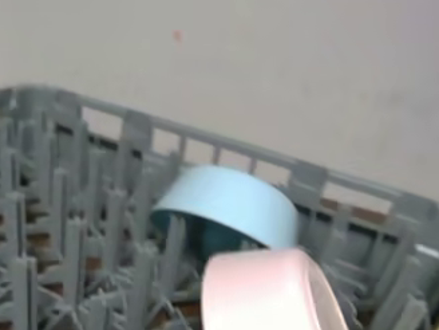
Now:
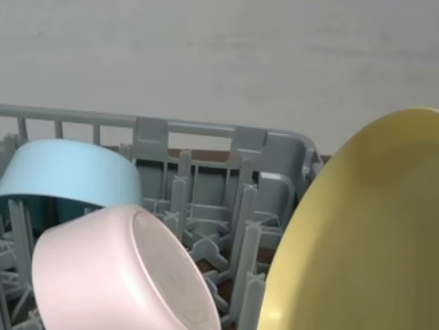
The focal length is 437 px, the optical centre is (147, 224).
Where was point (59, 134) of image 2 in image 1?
[215, 160]
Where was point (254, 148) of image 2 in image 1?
[417, 218]
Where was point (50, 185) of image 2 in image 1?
[215, 211]
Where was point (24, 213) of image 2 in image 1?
[183, 230]
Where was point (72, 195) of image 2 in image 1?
[236, 225]
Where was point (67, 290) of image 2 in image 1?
[236, 322]
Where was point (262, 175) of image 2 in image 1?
[419, 248]
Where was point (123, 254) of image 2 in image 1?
[298, 303]
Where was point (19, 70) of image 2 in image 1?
[185, 89]
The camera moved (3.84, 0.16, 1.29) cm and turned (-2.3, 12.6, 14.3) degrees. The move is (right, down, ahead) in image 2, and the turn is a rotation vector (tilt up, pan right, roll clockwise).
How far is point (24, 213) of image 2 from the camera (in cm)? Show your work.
In image 1: (183, 230)
Lens distortion: small
Without the rotation = (183, 230) rotated by (2.3, -12.6, -14.3) degrees = (86, 215)
Disparity in x = 86 - 24 = 62 px
Pixels from centre = 86 - 147 = -61 px
Depth = (focal length × move right - pixels from centre × move ahead) / disparity = (437 × 3.84 - (-61) × 1.29) / 62 = (1678.08 - (-78.69)) / 62 = 1756.77 / 62 = 28.3 cm
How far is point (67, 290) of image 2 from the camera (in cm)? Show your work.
In image 1: (236, 322)
Lens distortion: small
Without the rotation = (236, 322) rotated by (2.3, -12.6, -14.3) degrees = (158, 289)
Disparity in x = 158 - 67 = 91 px
Pixels from centre = 158 - 147 = 11 px
Depth = (focal length × move right - pixels from centre × move ahead) / disparity = (437 × 3.84 - 11 × 1.29) / 91 = (1678.08 - 14.19) / 91 = 1663.89 / 91 = 18.3 cm
